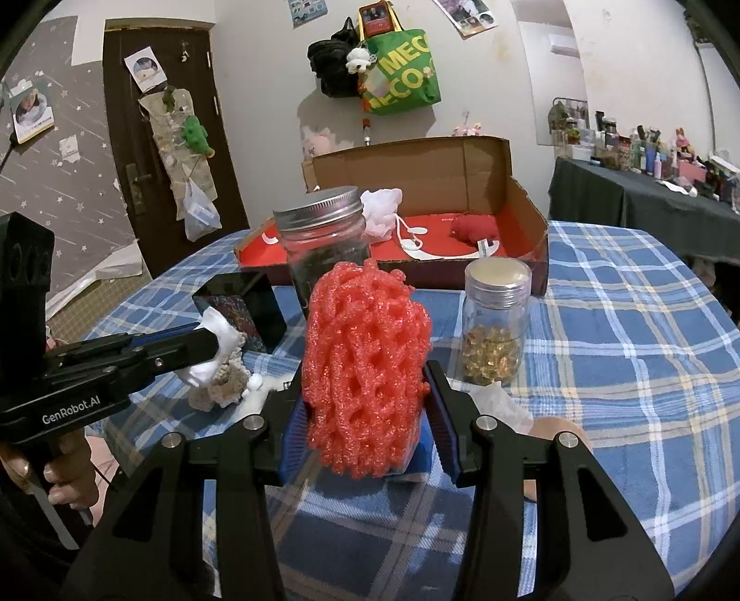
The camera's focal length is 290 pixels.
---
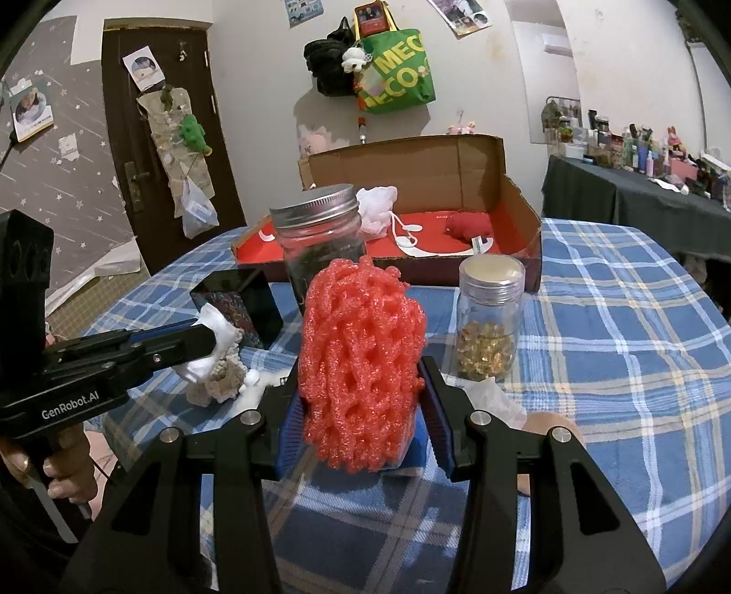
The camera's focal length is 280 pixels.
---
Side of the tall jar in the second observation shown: right.
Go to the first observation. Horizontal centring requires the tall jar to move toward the left.
